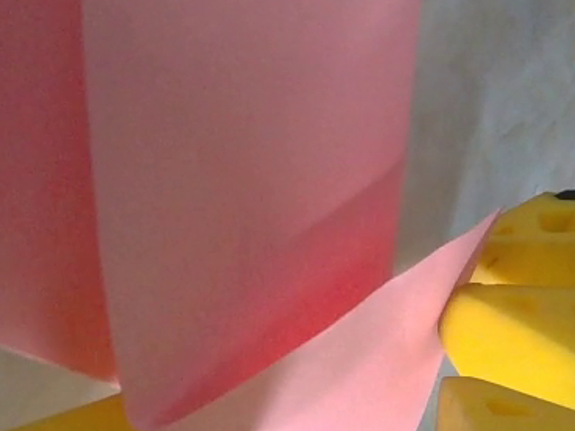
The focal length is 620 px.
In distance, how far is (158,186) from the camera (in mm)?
98

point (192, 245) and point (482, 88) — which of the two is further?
point (482, 88)

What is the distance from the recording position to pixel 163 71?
0.306ft

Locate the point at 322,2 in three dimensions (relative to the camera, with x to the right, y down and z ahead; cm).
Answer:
(0.7, -4.1, 11.7)

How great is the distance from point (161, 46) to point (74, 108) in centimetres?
1.7

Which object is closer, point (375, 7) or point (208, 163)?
point (208, 163)

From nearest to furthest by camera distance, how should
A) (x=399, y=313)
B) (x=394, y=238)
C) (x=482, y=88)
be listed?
(x=399, y=313) → (x=394, y=238) → (x=482, y=88)

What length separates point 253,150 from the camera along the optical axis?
0.367 feet

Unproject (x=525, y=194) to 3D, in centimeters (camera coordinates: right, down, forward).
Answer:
(9.3, -0.8, 23.3)

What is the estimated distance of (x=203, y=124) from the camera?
0.102 metres

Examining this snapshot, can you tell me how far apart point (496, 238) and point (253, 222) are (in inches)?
2.43

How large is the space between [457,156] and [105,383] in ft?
0.394

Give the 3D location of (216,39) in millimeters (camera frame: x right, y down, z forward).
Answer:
(-12, -29, 100)

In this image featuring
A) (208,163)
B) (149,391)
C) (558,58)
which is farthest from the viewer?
(558,58)

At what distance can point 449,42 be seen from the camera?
0.523ft

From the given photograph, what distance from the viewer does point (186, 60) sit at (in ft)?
0.315

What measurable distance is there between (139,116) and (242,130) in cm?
2.2

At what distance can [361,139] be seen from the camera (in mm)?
138

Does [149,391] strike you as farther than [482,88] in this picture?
No

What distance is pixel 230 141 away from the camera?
107 mm

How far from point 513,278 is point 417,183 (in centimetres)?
3.6

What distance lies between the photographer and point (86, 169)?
8.7cm
